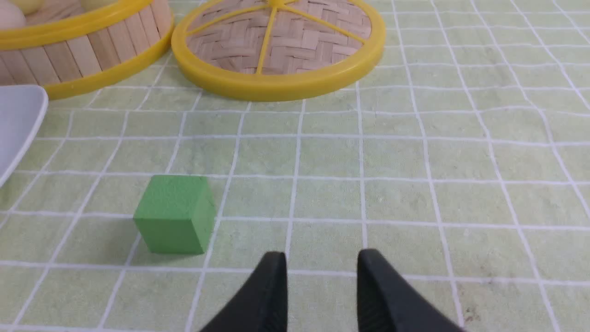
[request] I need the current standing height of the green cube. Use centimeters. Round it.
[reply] It stands 4 cm high.
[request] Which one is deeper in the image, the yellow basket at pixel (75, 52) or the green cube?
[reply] Farther: the yellow basket
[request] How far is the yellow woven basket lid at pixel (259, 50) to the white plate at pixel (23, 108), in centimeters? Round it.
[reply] It's about 21 cm.
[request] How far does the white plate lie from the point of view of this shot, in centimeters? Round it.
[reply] Looks like 35 cm.
